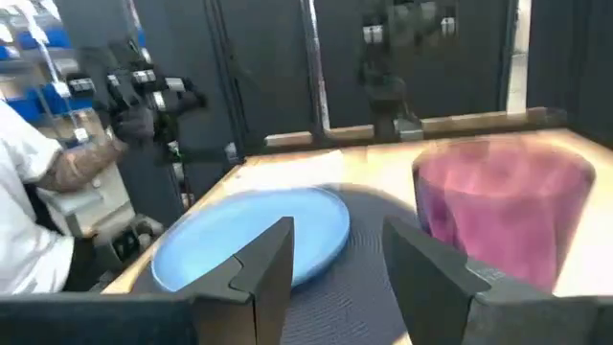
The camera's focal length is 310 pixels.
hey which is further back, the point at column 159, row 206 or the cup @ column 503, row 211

the point at column 159, row 206

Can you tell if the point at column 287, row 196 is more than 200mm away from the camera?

yep

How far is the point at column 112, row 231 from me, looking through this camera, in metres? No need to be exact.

around 0.42m

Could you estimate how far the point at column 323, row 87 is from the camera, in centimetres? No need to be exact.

around 151cm

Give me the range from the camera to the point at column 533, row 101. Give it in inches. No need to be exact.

around 54in

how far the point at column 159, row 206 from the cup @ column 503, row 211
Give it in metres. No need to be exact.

around 2.26m

